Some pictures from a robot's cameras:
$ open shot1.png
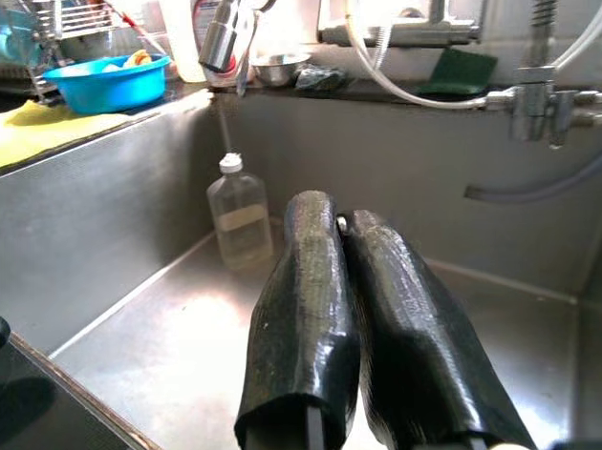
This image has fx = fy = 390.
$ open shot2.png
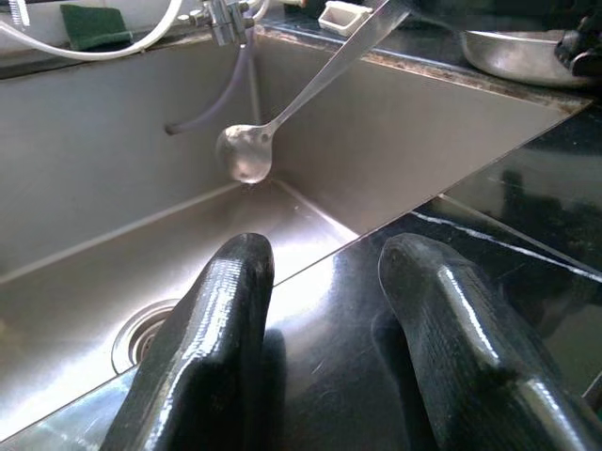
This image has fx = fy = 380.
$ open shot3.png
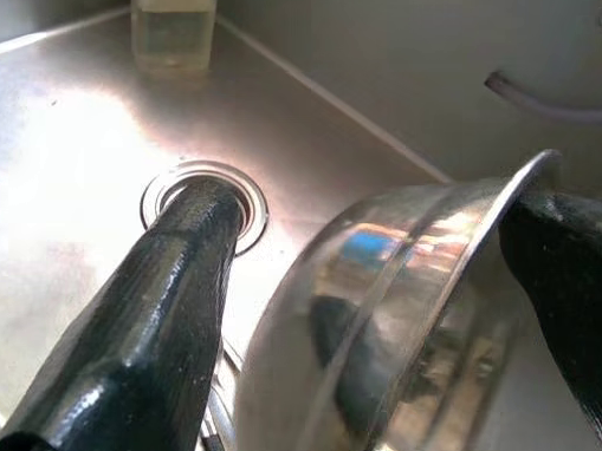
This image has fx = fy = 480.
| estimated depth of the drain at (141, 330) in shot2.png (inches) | 16 |
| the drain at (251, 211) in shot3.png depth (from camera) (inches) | 16 |
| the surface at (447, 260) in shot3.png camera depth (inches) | 3 |
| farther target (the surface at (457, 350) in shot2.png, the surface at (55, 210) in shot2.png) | surface at (55, 210) in shot2.png |
